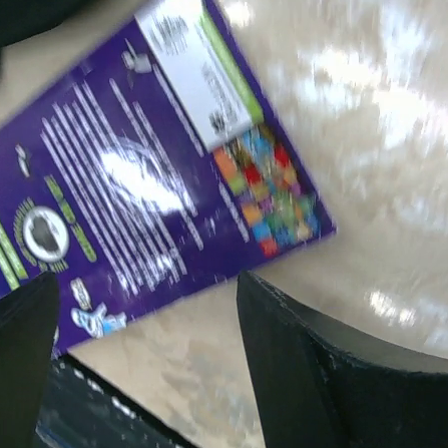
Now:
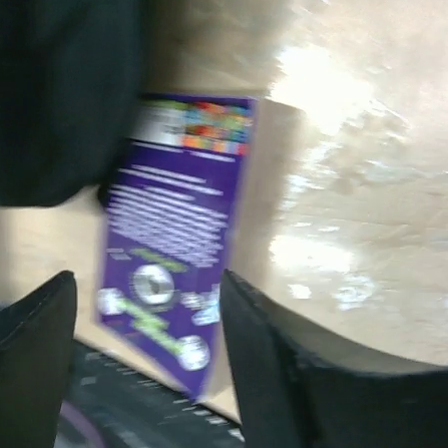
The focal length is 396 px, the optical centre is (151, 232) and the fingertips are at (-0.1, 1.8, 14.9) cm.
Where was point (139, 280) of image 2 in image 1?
[37, 219]
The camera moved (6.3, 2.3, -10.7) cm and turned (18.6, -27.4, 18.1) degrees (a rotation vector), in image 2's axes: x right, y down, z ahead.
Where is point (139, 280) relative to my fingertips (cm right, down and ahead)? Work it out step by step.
In image 1: (37, 219)
Lens distortion: small
With the camera's turn undone = (37, 219) rotated by (-18.6, 27.4, -18.1) degrees = (251, 357)
Shift in x = 251 - 139 = 112 px
Pixels from centre = 251 - 151 = 100 px
Depth = (focal length * move right - pixels from centre * move ahead) / shift = (396 * 6.3 - 100 * (-10.7)) / 112 = (2494.8 - (-1070)) / 112 = 3564.8 / 112 = 31.8 cm
Right of the camera = (x - centre x) * depth / focal length = (139 - 151) * 31.8 / 396 = -1.0 cm
Down from the camera = (y - centre y) * depth / focal length = (280 - 232) * 31.8 / 396 = 3.9 cm
From the fingertips = (right, down, depth) - fingertips = (-1.0, 3.9, 31.8) - (-0.1, 1.8, 14.9) = (-0.9, 2.1, 16.9) cm
Would the fingertips close on that exact spot? no
